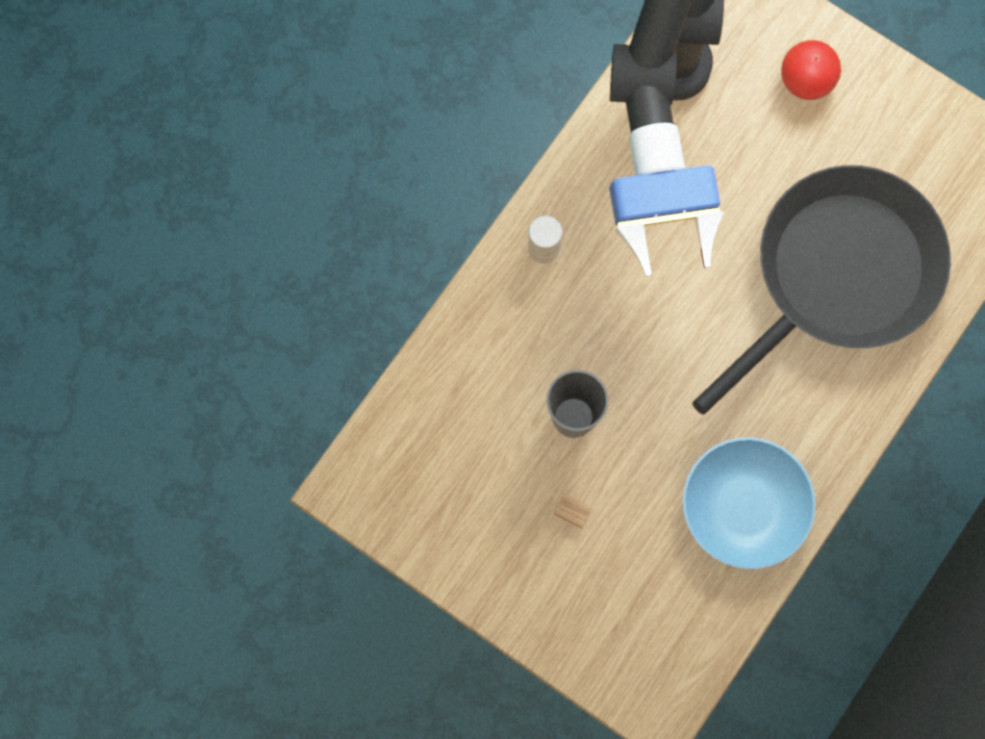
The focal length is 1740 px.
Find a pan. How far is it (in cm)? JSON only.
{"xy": [846, 265], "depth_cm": 222.7}
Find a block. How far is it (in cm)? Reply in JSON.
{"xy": [572, 510], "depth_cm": 214.9}
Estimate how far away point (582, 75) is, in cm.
300.3
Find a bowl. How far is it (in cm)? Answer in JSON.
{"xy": [748, 502], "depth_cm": 216.2}
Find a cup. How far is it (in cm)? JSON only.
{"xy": [576, 402], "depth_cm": 219.0}
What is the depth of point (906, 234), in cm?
223.5
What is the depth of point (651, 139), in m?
2.056
